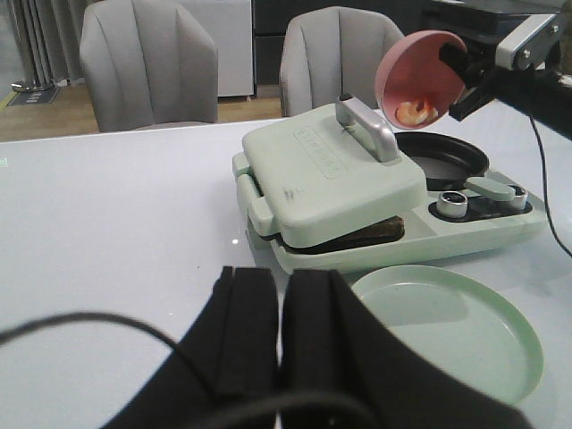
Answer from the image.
Query: Find the shrimp in the camera frame (x right, y down, z forward) and report its coordinates in mm.
Result: 184, -116, 619
